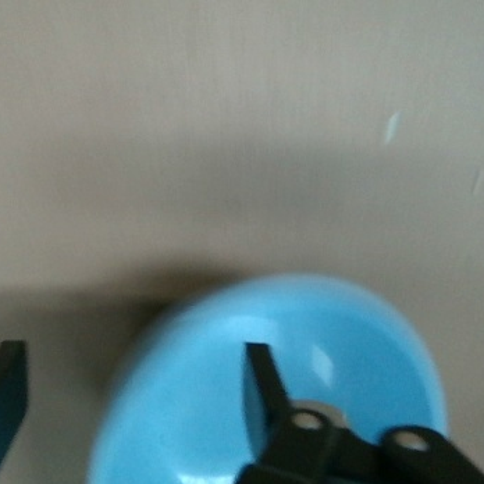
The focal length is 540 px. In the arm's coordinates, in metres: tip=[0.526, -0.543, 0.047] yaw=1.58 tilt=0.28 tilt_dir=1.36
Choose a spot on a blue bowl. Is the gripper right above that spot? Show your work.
Blue bowl: pixel (191, 430)
Where the gripper would land: (106, 326)
Gap right in the image ≈ 0.032 m
Gap up in the image ≈ -0.045 m
Image right, in the arm's axes = (cos(yaw), sin(yaw)) = (cos(1.58), sin(1.58)) = (-0.009, 1.000)
Image up, in the arm's axes = (-sin(yaw), cos(yaw)) = (-1.000, -0.009)
Move = gap right × image right + gap up × image up = 0.032 × (-0.009, 1.000) + (-0.045) × (-1.000, -0.009) = (0.045, 0.032) m
New position = tip + move = (0.526, -0.543) + (0.045, 0.032) = (0.571, -0.511) m
Distance to move = √(0.045² + 0.032²) = 0.055 m
Lined up (within 0.02 m)? 0.055 ≥ 0.02, so no
